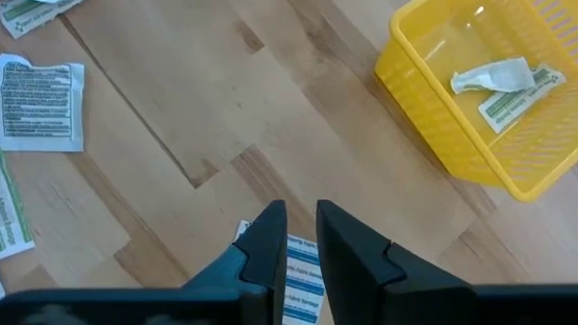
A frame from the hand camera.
Input: farther from camera: the blue-striped packet at pixel 301,278 or point 493,23?
[A] the blue-striped packet at pixel 301,278
[B] point 493,23
Output: B
Input: Point 317,11 nearer to the lens than point 61,250?
[A] No
[B] Yes
Output: A
Input: Depth of the yellow bin at pixel 434,131 from the viewer?
[A] 19.9 cm
[B] 12.5 cm
Output: A
Input: Please tell me the depth of point 197,60 as seen from the camera.
[A] 20.2 cm
[B] 13.6 cm
Output: A
Input: please estimate depth for point 525,128
[A] 32.3 cm
[B] 66.9 cm
[C] 22.5 cm
[D] 46.5 cm
Output: C
Input: Depth estimate for point 366,218, please.
[A] 5.8 cm
[B] 11.0 cm
[C] 21.1 cm
Output: C
